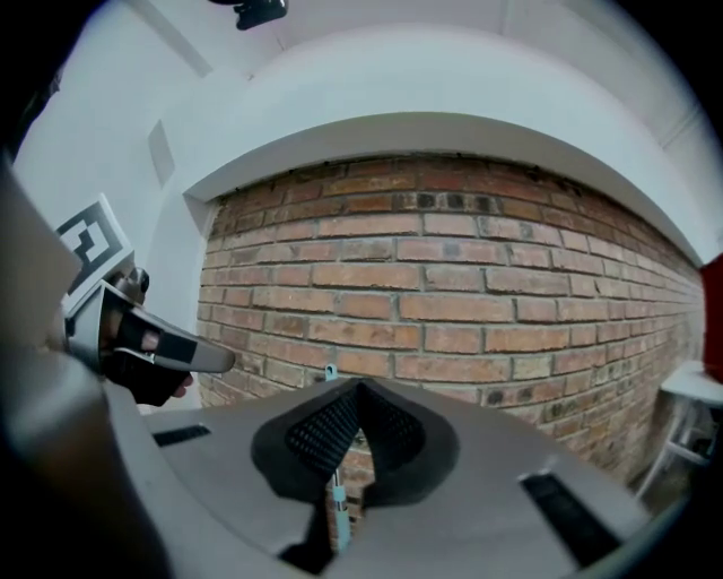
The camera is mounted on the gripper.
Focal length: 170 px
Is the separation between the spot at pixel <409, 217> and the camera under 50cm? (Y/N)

Y

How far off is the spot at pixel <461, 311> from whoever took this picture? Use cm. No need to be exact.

30cm

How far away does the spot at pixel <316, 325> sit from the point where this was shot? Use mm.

355mm

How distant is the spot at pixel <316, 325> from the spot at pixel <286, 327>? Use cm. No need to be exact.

8cm

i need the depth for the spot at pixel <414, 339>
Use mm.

309mm

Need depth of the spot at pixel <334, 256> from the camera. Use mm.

371mm

